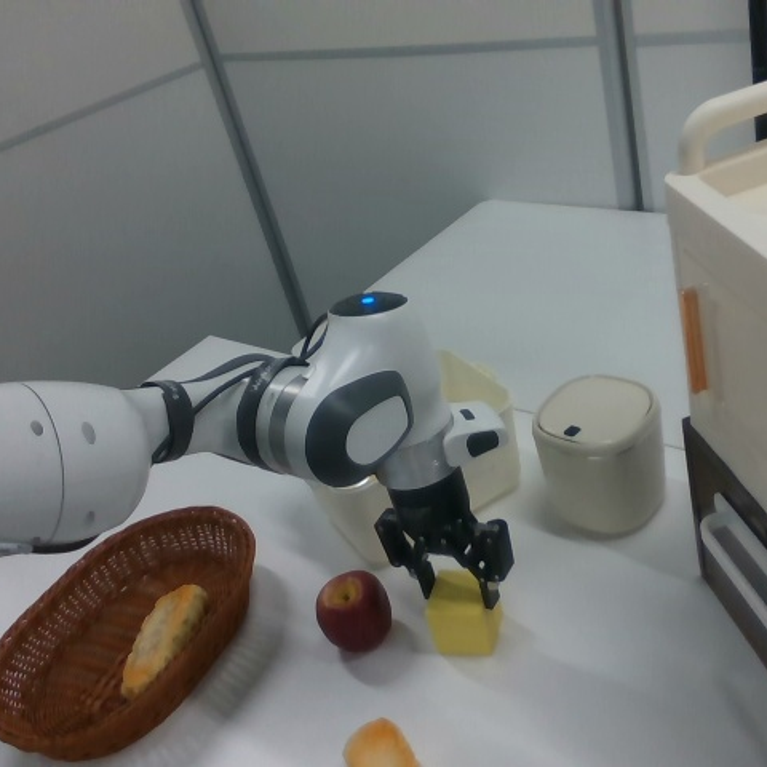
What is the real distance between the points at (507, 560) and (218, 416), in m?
0.322
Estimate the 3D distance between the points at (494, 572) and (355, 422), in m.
0.258
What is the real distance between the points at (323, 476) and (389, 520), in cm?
21.2
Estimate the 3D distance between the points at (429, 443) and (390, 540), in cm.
16.6
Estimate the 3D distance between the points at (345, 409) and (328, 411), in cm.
1.4
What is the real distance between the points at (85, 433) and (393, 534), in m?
0.435
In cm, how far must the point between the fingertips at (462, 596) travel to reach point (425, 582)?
4.1
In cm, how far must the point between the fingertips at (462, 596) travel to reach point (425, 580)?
4.2
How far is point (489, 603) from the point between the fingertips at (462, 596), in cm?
4.2
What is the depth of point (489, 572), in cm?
96.3
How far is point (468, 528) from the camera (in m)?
0.940
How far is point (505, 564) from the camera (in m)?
0.961
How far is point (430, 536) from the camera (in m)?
0.964
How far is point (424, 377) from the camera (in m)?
0.854
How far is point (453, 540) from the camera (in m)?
0.951
